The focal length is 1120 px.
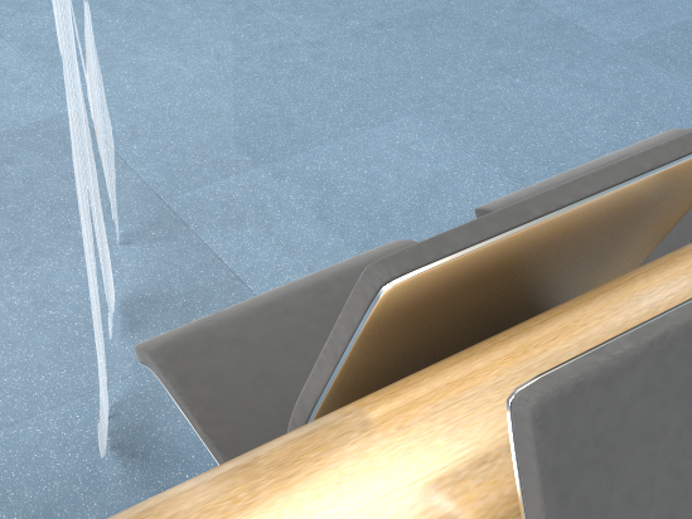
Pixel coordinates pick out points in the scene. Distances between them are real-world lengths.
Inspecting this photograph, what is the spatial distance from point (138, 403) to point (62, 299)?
1.17 feet

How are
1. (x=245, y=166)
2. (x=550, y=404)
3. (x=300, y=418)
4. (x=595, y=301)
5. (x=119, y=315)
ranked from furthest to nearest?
(x=245, y=166)
(x=119, y=315)
(x=300, y=418)
(x=595, y=301)
(x=550, y=404)

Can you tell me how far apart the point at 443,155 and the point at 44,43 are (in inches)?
48.8

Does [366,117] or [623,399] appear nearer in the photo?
[623,399]

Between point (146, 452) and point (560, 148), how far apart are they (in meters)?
1.39

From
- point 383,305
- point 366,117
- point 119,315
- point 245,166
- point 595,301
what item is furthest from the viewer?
point 366,117

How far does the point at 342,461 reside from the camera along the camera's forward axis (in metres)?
0.93

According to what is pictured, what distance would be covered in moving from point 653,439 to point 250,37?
253cm

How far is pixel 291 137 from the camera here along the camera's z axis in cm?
283

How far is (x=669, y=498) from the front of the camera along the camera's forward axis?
3.12 ft

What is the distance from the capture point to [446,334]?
1.19 m

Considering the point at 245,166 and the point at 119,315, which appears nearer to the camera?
the point at 119,315

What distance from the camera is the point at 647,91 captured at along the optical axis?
3.08 metres

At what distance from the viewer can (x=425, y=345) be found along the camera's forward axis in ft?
3.86

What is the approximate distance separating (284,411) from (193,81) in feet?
5.60

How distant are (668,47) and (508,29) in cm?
46

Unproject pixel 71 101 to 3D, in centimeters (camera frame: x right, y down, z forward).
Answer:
(-42, -24, 171)

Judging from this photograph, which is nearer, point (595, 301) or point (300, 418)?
point (595, 301)

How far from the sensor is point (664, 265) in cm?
118

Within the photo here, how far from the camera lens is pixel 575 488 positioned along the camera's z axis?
0.88m

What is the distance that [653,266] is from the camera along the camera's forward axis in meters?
1.19

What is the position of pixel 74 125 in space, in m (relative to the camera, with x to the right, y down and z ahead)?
(-0.43, -0.21, 1.74)

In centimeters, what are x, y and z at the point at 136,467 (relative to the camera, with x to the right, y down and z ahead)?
(-37, 37, 195)
